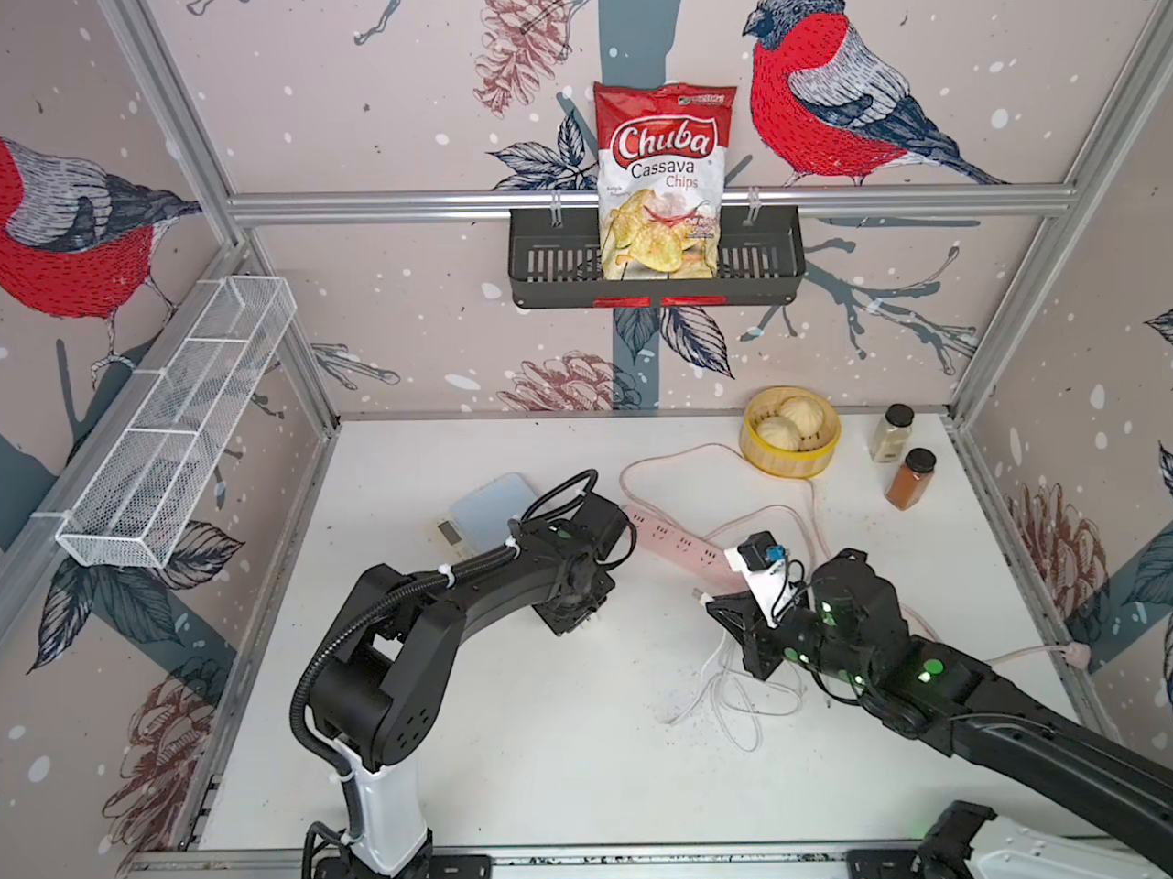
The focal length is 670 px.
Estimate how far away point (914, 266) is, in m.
1.08
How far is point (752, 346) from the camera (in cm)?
119.9
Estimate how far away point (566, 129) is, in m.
0.91
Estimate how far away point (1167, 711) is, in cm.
82.9
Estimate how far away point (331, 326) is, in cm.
112.9
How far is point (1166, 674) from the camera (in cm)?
83.3
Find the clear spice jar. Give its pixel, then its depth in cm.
(888, 446), 112.0 cm
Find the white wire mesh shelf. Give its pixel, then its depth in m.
(156, 470), 0.745 m
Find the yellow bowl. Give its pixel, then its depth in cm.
(792, 433), 111.6 cm
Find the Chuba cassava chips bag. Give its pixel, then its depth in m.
(661, 146), 0.864 m
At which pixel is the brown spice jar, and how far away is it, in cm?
(907, 487), 106.7 cm
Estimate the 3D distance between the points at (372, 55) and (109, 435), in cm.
55.3
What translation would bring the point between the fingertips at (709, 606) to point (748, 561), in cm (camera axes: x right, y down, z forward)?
2.5, -6.7, -10.3
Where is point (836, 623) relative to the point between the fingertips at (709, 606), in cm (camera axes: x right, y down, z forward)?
8.9, -2.1, -17.6
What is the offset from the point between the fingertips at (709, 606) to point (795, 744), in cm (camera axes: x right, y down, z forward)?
12.4, 19.7, 8.6
